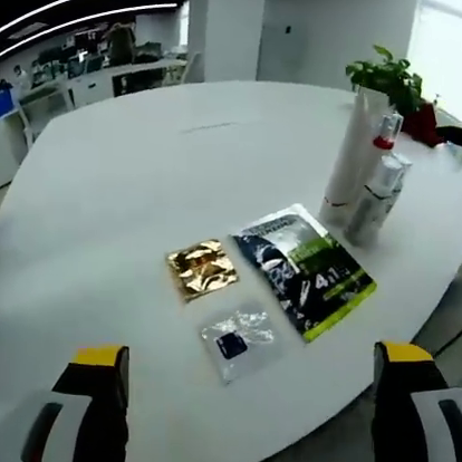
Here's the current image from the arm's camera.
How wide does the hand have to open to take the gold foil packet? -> Close to 0.061 m.
